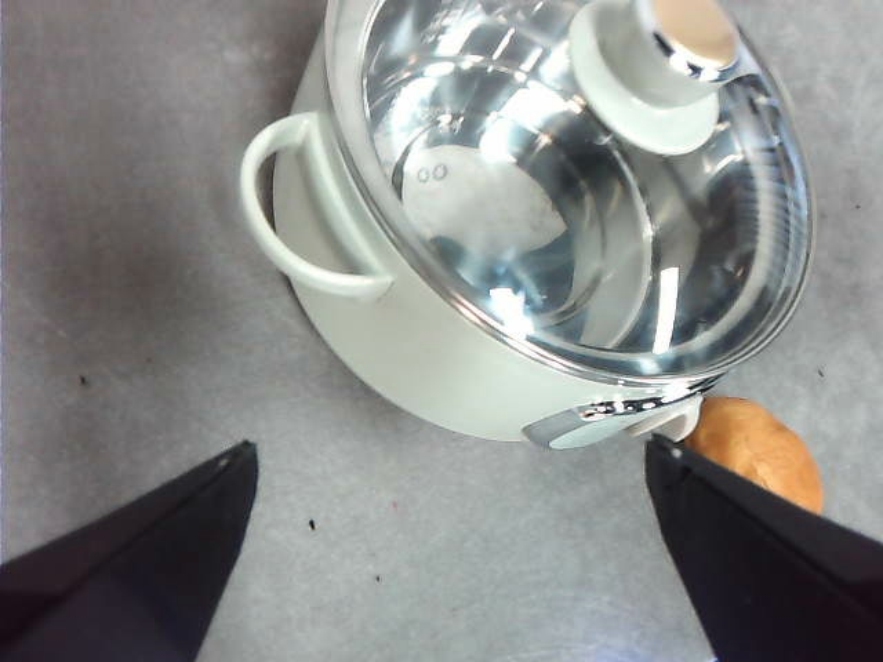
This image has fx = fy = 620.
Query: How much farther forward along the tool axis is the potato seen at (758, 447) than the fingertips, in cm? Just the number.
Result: 19.4
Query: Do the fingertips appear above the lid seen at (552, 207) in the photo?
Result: No
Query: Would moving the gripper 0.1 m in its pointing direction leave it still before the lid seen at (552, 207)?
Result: Yes
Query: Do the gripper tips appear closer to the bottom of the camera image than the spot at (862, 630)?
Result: No
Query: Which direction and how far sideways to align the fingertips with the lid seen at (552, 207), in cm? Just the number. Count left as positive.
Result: -6.5
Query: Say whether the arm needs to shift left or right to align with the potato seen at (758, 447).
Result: right
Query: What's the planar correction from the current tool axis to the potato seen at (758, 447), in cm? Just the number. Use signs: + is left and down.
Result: (-17.2, 11.3)
